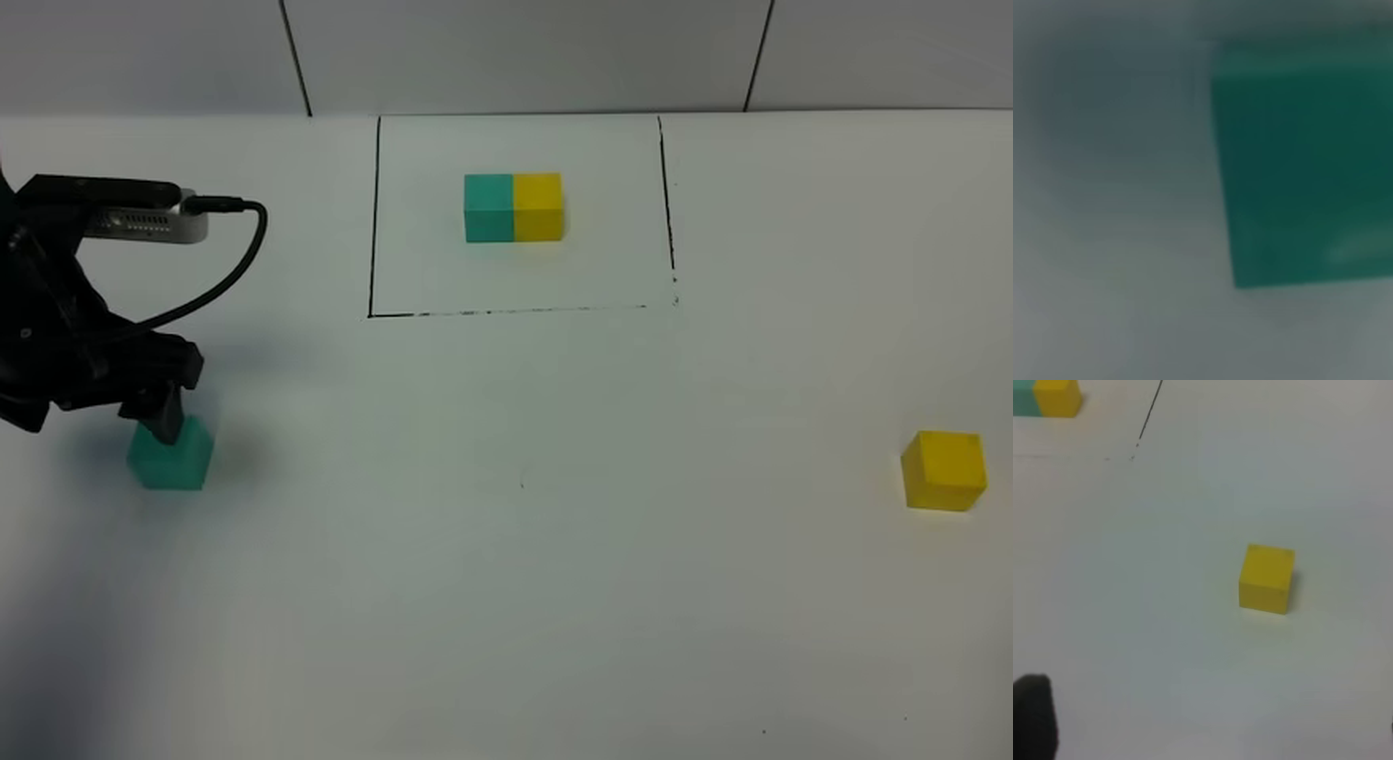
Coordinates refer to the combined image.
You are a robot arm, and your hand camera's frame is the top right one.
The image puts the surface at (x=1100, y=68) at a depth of 17.9 centimetres.
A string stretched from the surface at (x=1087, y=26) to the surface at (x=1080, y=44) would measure 0.4 centimetres.
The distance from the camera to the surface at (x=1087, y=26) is 17.7 centimetres.
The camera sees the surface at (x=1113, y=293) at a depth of 19.2 centimetres.
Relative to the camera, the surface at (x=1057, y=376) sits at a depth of 19.8 centimetres.
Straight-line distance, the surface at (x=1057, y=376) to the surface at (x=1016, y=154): 5.4 centimetres.
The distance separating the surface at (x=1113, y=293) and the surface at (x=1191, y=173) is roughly 3.4 centimetres.
